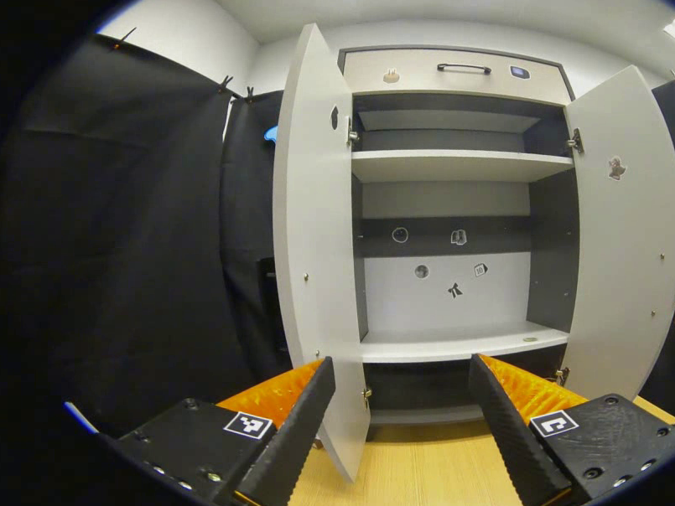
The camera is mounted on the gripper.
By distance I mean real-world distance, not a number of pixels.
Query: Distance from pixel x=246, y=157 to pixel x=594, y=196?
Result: About 112 cm.
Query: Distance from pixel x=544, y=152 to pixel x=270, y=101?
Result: About 106 cm.
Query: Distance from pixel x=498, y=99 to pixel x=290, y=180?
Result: About 47 cm.
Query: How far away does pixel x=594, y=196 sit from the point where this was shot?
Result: About 30 cm.
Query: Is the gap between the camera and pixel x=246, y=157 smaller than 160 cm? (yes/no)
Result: Yes.
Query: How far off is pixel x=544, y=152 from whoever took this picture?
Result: About 47 cm.
